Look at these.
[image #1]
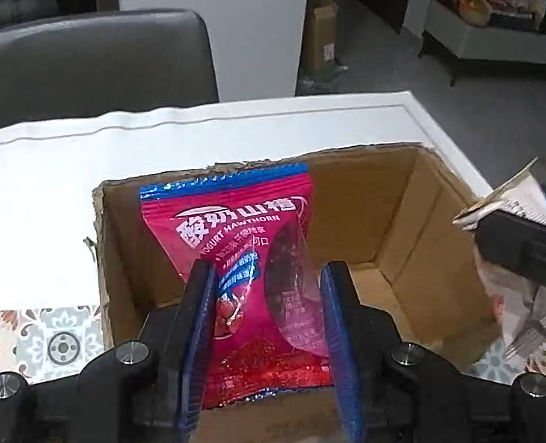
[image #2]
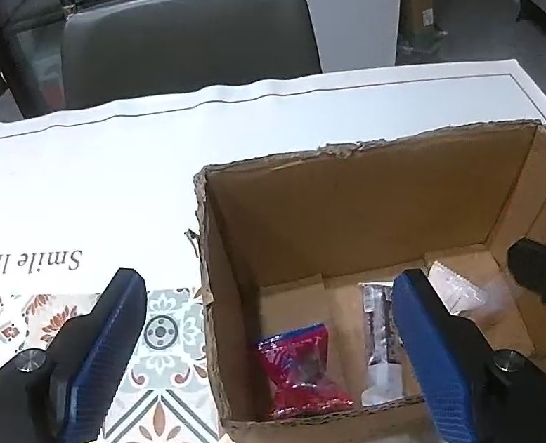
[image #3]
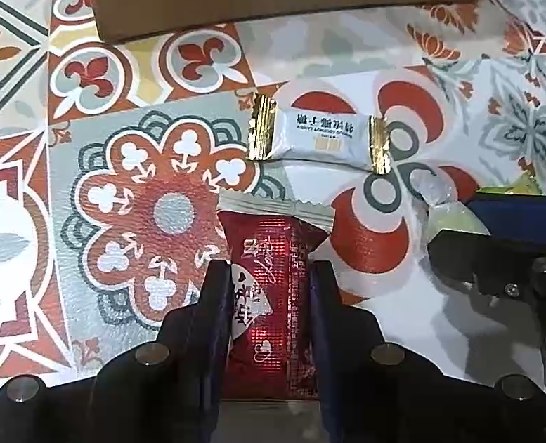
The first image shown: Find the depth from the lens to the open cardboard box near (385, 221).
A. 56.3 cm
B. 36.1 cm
B.
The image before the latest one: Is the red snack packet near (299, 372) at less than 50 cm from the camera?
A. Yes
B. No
A.
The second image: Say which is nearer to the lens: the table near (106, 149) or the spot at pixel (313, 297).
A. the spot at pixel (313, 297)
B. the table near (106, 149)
A.
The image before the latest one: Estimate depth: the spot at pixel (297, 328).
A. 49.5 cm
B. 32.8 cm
B.
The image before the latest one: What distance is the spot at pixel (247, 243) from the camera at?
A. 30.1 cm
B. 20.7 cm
A.
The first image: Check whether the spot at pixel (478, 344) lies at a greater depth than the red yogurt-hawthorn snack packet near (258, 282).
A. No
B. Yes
B.
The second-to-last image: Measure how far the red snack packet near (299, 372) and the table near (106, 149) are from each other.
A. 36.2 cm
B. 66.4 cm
A.
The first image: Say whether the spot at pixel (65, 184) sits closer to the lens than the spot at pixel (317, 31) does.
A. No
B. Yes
B.
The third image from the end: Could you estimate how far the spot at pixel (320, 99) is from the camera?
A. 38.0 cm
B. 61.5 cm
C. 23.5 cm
B.
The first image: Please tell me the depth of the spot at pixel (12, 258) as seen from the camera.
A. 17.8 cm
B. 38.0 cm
B.
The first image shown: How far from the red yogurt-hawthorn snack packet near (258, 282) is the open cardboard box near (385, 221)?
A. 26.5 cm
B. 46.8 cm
A.
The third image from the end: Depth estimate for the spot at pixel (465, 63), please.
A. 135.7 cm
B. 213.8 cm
B.
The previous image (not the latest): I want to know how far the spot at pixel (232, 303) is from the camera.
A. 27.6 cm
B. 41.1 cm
A.
